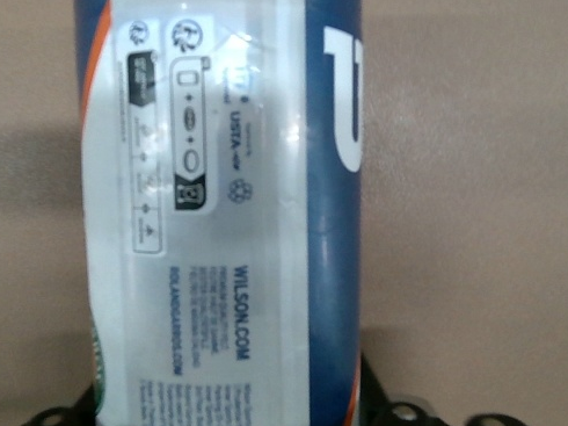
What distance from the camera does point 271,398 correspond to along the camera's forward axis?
92 mm

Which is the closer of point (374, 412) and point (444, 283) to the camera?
point (374, 412)

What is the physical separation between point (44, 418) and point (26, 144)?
95mm

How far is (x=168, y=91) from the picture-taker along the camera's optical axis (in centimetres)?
8.2

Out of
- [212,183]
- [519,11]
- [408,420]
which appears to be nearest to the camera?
[212,183]

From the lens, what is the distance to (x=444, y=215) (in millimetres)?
166

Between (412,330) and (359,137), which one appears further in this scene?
(412,330)

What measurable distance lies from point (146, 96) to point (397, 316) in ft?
0.414

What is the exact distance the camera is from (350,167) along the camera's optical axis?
0.320 feet

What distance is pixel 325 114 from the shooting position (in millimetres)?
90

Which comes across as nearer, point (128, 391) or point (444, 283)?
point (128, 391)

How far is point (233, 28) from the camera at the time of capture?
8.1 cm

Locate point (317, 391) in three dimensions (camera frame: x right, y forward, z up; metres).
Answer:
(0.007, 0.097, -0.038)

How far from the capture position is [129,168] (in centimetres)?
8.7

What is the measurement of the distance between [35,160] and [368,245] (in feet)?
0.409

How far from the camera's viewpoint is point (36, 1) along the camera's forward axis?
0.150 meters

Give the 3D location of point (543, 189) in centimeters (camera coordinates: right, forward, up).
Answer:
(9.5, 16.5, 0.9)

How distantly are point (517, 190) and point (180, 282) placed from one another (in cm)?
13.3

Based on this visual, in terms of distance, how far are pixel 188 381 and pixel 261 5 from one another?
73mm

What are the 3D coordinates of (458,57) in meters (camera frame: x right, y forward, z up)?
(0.062, 0.158, 0.055)

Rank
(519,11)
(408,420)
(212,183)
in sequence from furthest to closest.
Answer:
1. (519,11)
2. (408,420)
3. (212,183)

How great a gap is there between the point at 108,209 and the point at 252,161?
1.24 inches

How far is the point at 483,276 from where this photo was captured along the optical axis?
6.67 inches
